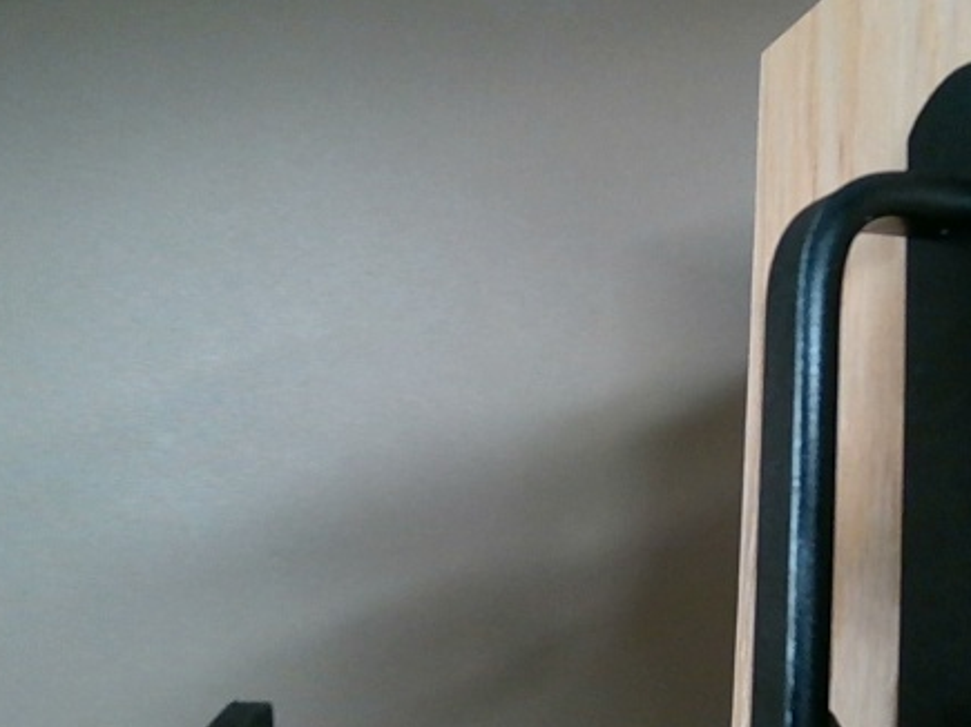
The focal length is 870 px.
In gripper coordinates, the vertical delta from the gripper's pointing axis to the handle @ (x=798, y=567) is 3.5 centimeters up.
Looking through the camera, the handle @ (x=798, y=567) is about 12.4 centimeters away.
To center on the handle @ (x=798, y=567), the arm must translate right.
